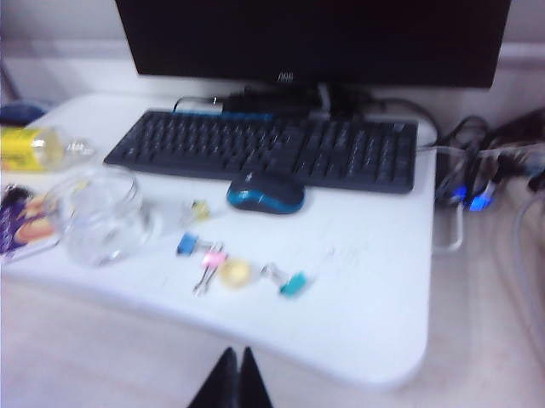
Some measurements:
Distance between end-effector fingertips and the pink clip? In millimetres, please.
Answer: The pink clip is located 322 millimetres from the end effector's fingertips.
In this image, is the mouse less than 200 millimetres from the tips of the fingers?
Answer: nope
